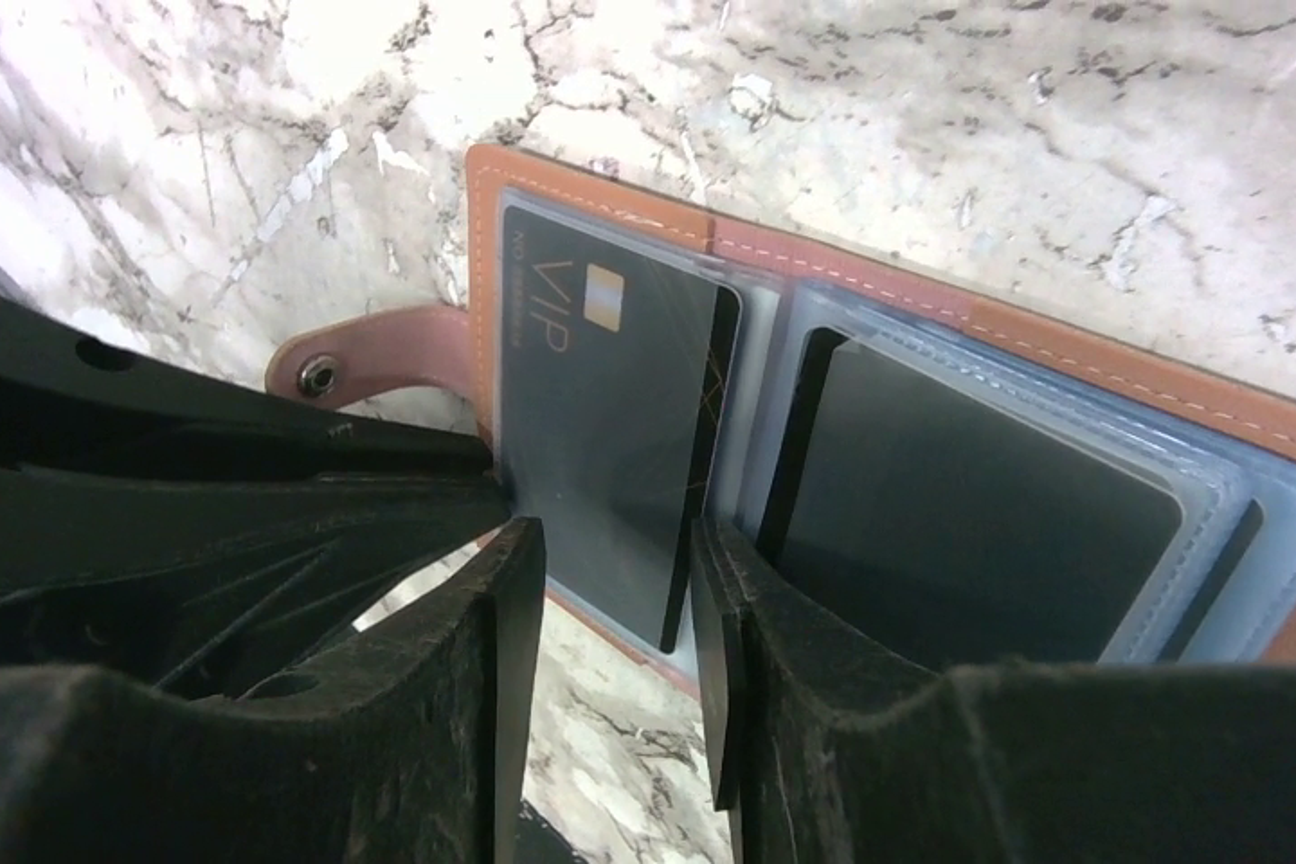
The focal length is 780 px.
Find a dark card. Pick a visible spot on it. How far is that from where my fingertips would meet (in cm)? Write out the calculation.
Where the fingertips would meet: pixel (619, 533), depth ≈ 14.9 cm
Dark card: pixel (954, 530), depth ≈ 11.3 cm
Ahead = object depth - fingertip depth = 11.3 - 14.9 = -3.6 cm
Right of the fingertips ≈ 5.0 cm
Down from the fingertips ≈ -0.5 cm
Total distance = sqrt(ahead^2 + right^2 + down^2) = sqrt((-3.6)^2 + 5.0^2 + (-0.5)^2) = 6.2 cm
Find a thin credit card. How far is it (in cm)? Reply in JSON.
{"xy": [620, 324], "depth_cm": 14.5}
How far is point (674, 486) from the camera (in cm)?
14.9
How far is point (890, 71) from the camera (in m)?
0.108
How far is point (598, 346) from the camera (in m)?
0.150
